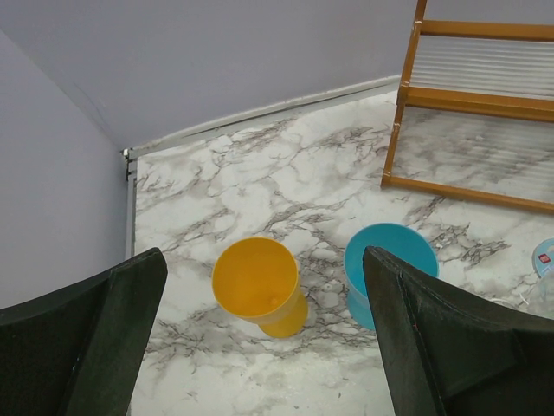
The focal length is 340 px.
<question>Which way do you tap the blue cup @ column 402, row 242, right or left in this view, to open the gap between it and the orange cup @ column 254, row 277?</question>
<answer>right</answer>
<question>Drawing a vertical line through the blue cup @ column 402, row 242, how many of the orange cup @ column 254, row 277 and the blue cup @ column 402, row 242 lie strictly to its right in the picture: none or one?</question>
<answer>none</answer>
